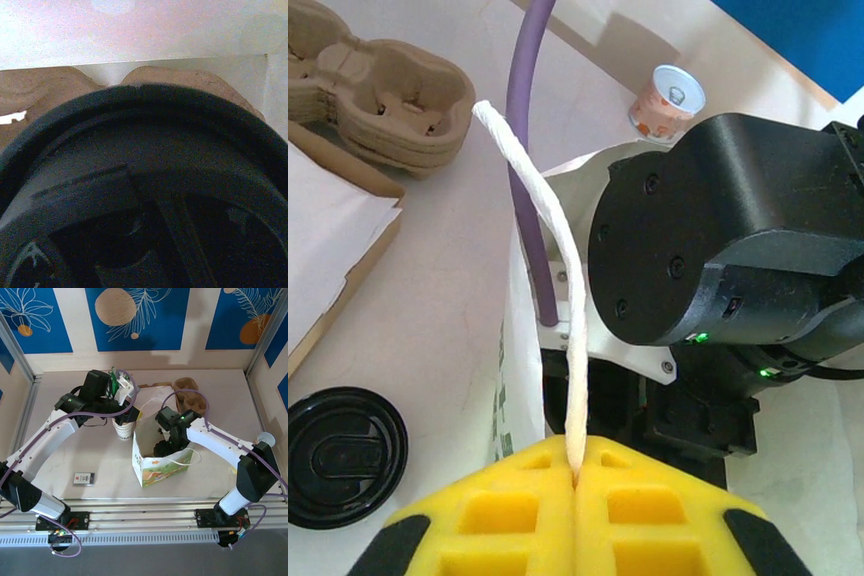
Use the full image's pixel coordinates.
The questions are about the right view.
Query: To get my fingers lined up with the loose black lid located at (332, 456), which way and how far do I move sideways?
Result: left by 165 millimeters
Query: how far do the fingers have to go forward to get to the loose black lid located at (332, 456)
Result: 168 millimeters
